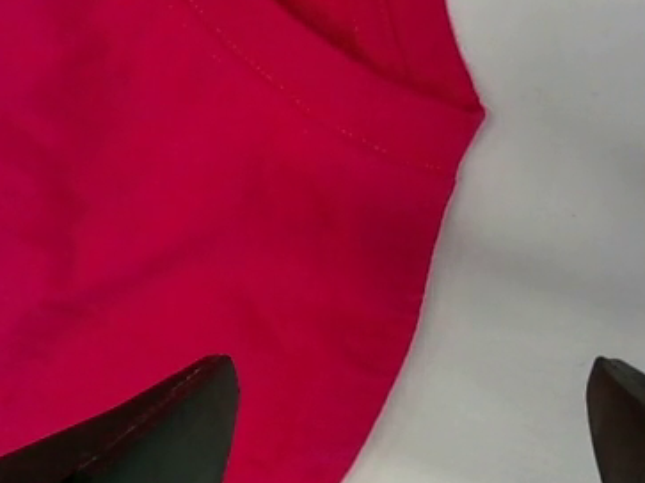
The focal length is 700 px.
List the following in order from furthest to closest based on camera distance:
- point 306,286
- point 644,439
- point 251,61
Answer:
point 306,286 → point 251,61 → point 644,439

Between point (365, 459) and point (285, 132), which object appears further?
point (365, 459)

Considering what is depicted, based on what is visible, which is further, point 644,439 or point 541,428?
point 541,428

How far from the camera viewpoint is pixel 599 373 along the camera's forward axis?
0.442ft

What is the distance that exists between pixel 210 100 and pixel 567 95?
10.2 centimetres

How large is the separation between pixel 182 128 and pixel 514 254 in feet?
0.346

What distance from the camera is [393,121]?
20.1cm

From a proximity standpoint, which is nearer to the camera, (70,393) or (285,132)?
(285,132)

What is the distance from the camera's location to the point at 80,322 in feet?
0.763

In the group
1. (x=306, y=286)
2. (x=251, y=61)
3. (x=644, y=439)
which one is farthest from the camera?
(x=306, y=286)

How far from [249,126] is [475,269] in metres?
0.080

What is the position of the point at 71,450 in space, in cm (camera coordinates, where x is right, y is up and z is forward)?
(-3.3, -2.8, 9.6)

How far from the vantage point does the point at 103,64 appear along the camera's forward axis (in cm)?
20.5

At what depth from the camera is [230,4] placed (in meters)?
0.196

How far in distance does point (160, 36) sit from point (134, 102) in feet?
0.067

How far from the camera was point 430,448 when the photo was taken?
0.238 m

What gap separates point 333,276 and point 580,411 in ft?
0.317

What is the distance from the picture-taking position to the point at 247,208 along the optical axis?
215 millimetres

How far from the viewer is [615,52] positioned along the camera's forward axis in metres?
0.189

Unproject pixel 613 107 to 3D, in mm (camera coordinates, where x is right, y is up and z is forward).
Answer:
(84, 39, 194)

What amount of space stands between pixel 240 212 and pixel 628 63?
4.73 inches

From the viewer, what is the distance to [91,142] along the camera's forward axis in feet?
0.700

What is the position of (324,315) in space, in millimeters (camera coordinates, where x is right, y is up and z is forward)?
(1, -24, 224)
